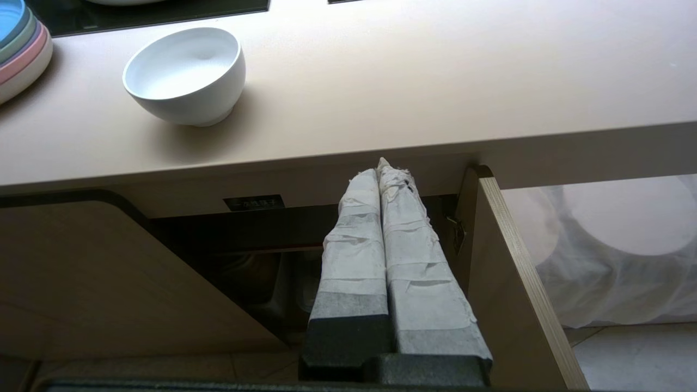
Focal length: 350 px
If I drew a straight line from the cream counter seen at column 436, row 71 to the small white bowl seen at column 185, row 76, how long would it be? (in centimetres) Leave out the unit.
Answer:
27.8
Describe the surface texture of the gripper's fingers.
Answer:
They are wrapped in wrinkled, whitish tape with ragged, overlapping layers.
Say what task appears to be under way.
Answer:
Possibly opening or closing a cabinet.
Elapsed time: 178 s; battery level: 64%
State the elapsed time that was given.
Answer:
178 s
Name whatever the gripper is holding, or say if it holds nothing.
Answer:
Nothing; the jaws look empty.
